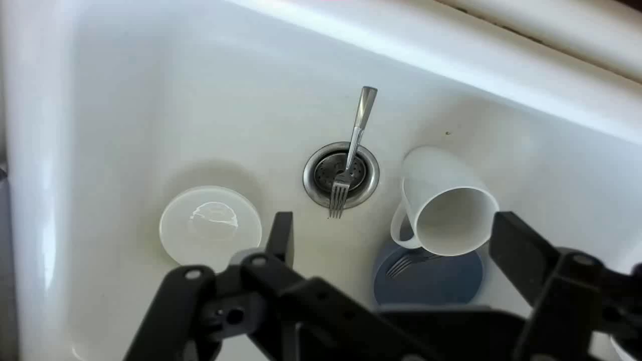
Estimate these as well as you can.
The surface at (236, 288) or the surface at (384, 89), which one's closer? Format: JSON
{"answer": "surface at (236, 288)"}
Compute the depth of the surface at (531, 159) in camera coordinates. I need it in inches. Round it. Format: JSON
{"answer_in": 21}
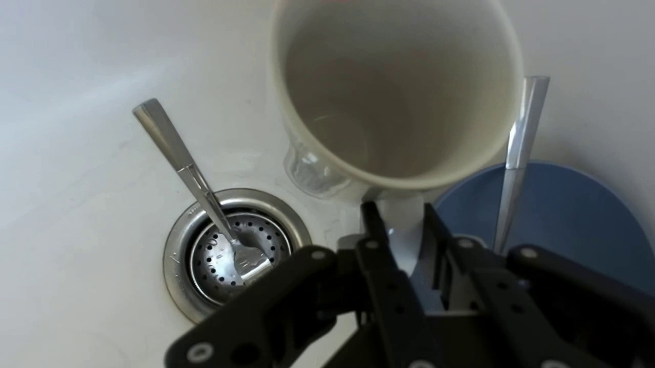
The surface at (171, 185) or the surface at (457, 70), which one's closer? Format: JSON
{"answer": "surface at (457, 70)"}
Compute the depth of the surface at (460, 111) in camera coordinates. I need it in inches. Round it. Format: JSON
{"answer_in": 7}
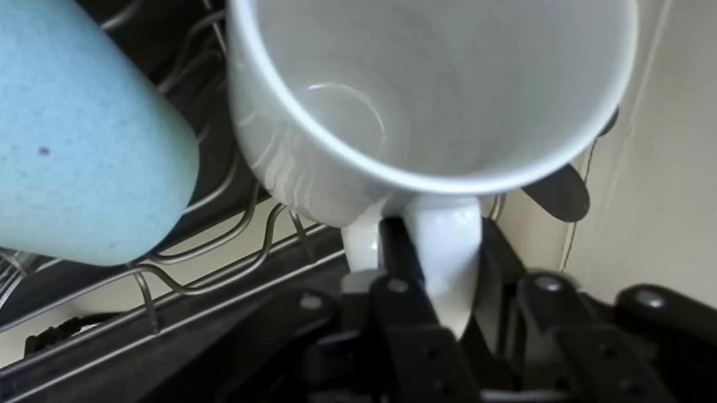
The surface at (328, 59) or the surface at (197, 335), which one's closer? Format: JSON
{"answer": "surface at (328, 59)"}
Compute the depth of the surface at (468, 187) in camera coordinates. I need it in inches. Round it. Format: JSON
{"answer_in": 5}
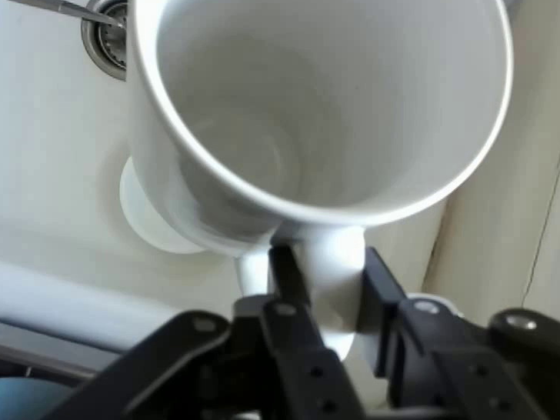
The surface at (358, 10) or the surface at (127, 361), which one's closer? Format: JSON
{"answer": "surface at (127, 361)"}
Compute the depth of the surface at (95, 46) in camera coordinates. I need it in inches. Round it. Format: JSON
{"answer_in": 24}
